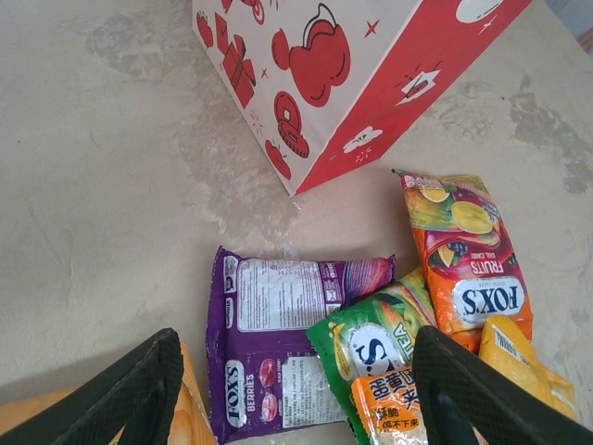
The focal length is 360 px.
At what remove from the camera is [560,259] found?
1.261 feet

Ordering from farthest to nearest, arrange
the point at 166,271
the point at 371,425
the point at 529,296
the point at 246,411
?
the point at 529,296, the point at 166,271, the point at 246,411, the point at 371,425

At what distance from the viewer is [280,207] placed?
1.059ft

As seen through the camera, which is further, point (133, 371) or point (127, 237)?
point (127, 237)

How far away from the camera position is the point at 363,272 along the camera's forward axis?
285 mm

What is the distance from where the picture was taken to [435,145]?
397 mm

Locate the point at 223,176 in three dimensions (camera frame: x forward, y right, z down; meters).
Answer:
(0.320, -0.061, -0.038)

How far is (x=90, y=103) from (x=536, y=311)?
46.1 centimetres

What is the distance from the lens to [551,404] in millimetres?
284

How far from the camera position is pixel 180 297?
27.5 cm

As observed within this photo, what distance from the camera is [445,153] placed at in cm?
39.6

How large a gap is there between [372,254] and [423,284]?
0.177ft

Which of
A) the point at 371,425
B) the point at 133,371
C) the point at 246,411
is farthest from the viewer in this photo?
the point at 246,411

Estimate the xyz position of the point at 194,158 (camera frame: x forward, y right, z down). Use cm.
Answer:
(31.8, -8.7, -5.4)

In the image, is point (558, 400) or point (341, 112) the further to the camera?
point (558, 400)

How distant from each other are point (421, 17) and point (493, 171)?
0.983 feet

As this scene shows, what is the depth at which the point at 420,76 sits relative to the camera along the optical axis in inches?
8.87

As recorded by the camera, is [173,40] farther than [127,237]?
Yes

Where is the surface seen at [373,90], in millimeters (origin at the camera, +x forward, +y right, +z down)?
(206, 46, -74)

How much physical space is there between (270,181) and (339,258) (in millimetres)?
93

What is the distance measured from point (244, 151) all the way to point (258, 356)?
18.0 cm

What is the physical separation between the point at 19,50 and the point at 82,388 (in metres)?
0.37

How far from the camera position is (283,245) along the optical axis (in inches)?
12.24
